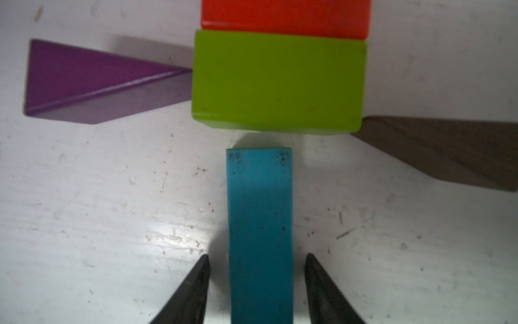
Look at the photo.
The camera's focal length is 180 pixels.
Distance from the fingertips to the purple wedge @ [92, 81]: 0.10 metres.
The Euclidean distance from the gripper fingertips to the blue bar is 0.03 metres.
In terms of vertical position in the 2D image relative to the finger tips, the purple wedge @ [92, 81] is further up.
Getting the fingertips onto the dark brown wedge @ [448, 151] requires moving 0.07 metres right, 0.06 metres up and 0.00 metres back.
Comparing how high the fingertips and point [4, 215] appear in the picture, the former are lower.
